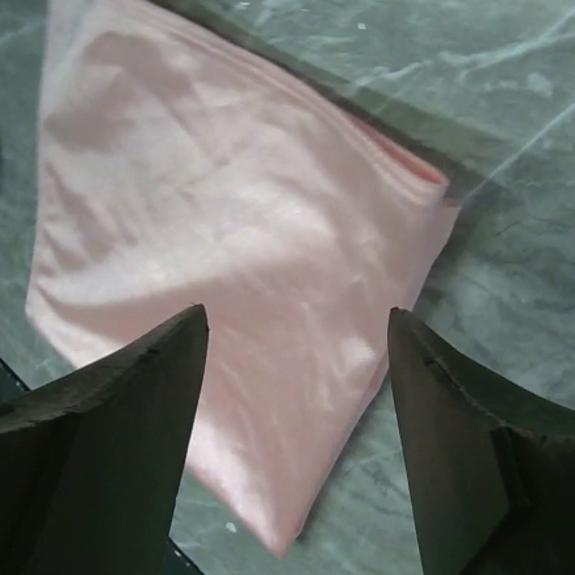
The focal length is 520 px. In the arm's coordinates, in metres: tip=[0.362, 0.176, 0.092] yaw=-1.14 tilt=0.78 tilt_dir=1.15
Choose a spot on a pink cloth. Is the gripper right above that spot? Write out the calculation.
Pink cloth: pixel (202, 180)
Going straight down, the gripper lands at: (399, 257)
Offset right in the picture: about -0.104 m
Offset up in the picture: about 0.021 m
Picture right, in the arm's axes = (cos(yaw), sin(yaw)) = (cos(-1.14), sin(-1.14)) = (0.418, -0.909)
Picture up, in the arm's axes = (-sin(yaw), cos(yaw)) = (0.909, 0.418)
Move = offset right * picture right + offset up * picture up = -0.104 * (0.418, -0.909) + 0.021 * (0.909, 0.418) = (-0.024, 0.103) m
Target = tip + move = (0.362, 0.176) + (-0.024, 0.103) = (0.338, 0.279) m
Distance to move = sqrt((-0.024)^2 + 0.103^2) = 0.106 m
Lined up (within 0.02 m)? 0.106 >= 0.02, so no
